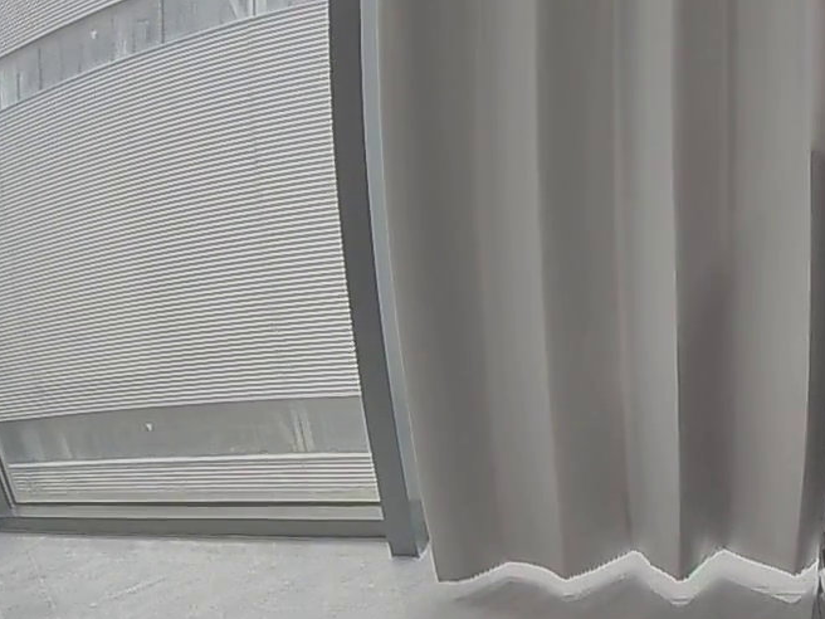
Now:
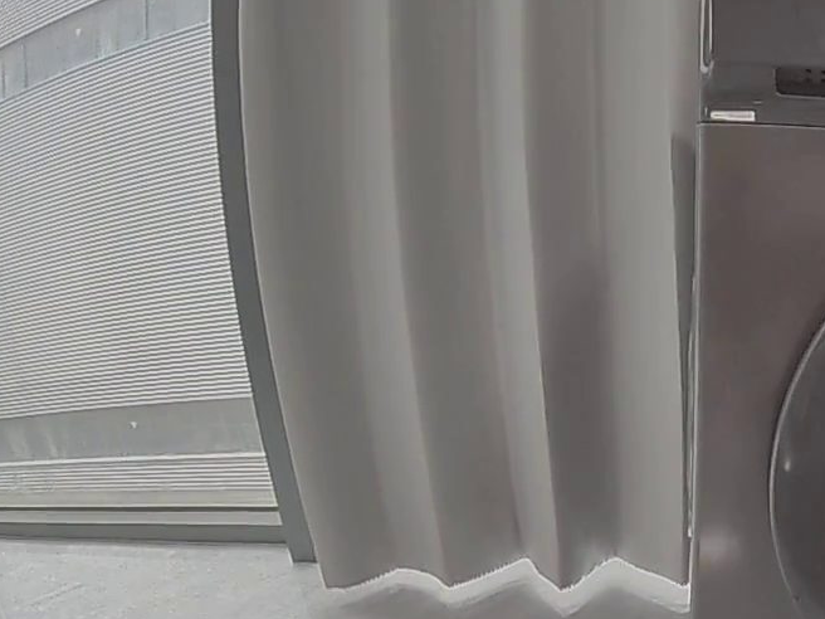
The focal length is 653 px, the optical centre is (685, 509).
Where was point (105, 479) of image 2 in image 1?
[178, 475]
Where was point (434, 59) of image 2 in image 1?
[576, 62]
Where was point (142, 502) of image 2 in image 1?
[218, 498]
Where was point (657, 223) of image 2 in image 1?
[792, 230]
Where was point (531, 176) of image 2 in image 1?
[675, 181]
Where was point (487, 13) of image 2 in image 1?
[630, 19]
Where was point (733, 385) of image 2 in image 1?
out of view
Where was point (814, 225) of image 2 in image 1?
out of view
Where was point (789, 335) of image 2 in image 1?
out of view
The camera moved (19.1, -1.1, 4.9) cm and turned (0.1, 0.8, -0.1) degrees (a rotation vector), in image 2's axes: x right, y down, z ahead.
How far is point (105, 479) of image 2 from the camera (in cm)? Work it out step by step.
In image 1: (178, 475)
Lens distortion: too large to triangulate
Estimated depth: about 135.1 cm
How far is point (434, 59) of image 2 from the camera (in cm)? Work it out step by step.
In image 1: (576, 62)
Lens distortion: too large to triangulate
Estimated depth: about 79.2 cm
